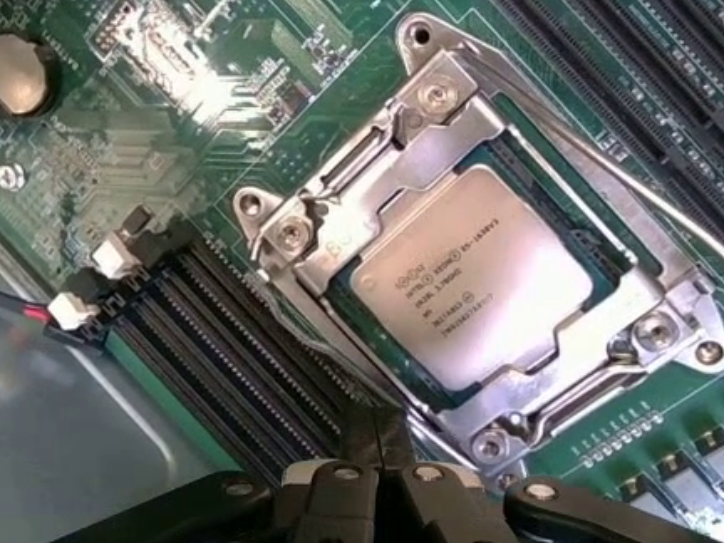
the motherboard socket at (287, 238) camera range ... 0.159 metres
lens-to-spot at (553, 126) distance ... 0.143 metres
the spot at (222, 32) distance from viewpoint ... 0.154 metres
lens-to-spot at (171, 486) distance ... 0.175 metres
